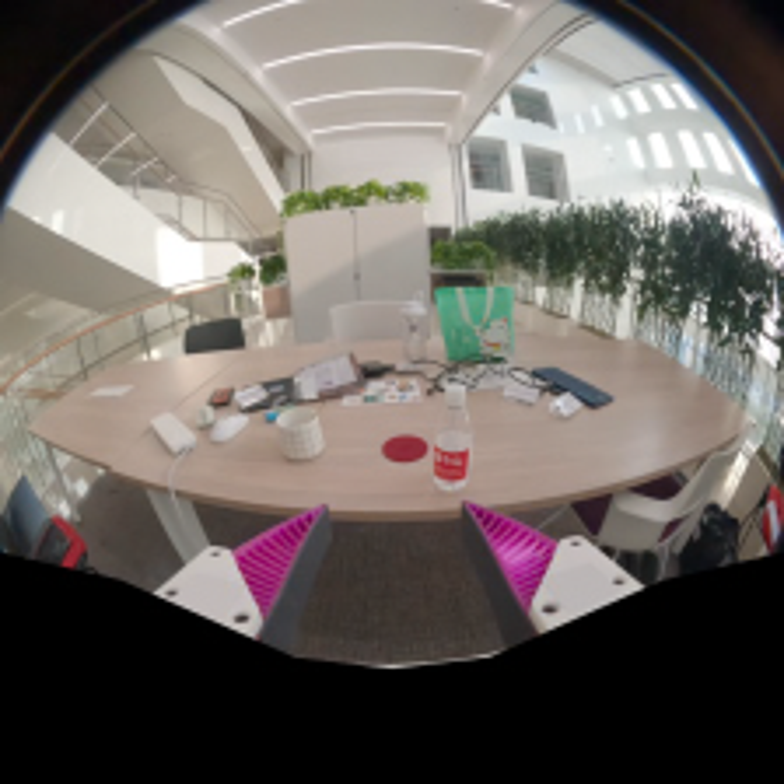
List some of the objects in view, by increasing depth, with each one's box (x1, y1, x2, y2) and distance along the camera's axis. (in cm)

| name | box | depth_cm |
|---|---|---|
| clear plastic bottle | [434, 385, 472, 490] | 42.3 |
| white woven cup | [276, 406, 326, 462] | 53.3 |
| red round coaster | [382, 434, 427, 462] | 58.4 |
| white computer mouse | [210, 413, 248, 441] | 62.5 |
| dark blue keyboard | [532, 368, 612, 410] | 81.2 |
| clear plastic bottle | [402, 290, 427, 364] | 94.4 |
| green tote bag | [434, 287, 514, 360] | 95.5 |
| white chair | [329, 301, 430, 343] | 140.3 |
| black chair | [186, 318, 245, 354] | 167.8 |
| green potted plant | [280, 189, 326, 217] | 273.5 |
| green potted plant | [354, 178, 388, 206] | 276.3 |
| green potted plant | [322, 186, 357, 210] | 277.3 |
| green potted plant | [388, 182, 430, 203] | 278.3 |
| white cabinet | [284, 203, 430, 343] | 292.2 |
| green potted plant | [228, 262, 256, 290] | 302.0 |
| green potted plant | [430, 242, 497, 284] | 304.7 |
| green potted plant | [259, 252, 287, 287] | 314.5 |

